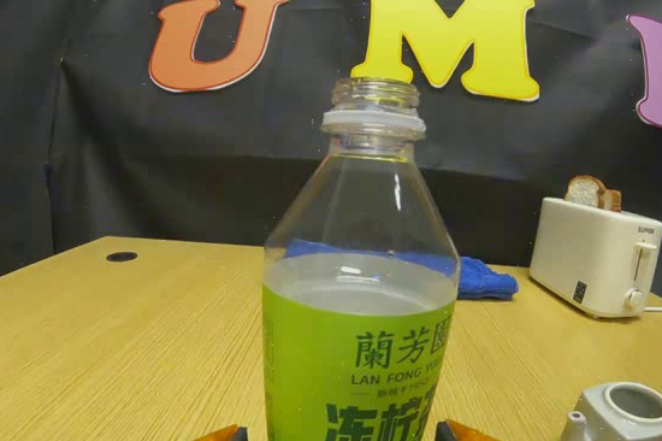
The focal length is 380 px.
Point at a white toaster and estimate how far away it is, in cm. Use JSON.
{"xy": [595, 243], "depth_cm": 40.9}
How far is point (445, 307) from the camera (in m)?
0.105
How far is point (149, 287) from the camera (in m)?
0.446
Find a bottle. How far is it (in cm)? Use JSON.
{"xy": [359, 295], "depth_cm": 9.6}
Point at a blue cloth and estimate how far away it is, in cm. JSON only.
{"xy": [482, 283], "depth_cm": 47.8}
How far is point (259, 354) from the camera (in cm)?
31.3
